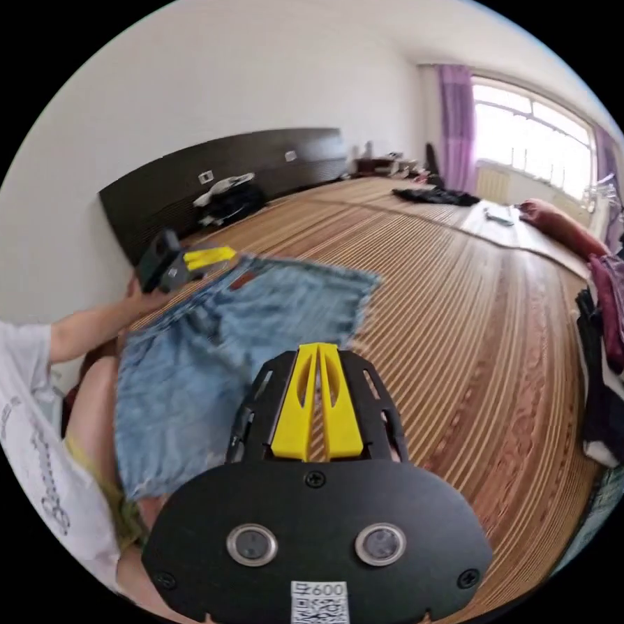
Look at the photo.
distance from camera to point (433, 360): 269 mm
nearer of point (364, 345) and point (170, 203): point (364, 345)
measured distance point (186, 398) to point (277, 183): 1792 mm
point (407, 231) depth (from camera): 600 mm
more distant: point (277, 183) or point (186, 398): point (277, 183)
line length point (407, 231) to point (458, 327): 434 mm
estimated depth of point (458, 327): 300 mm
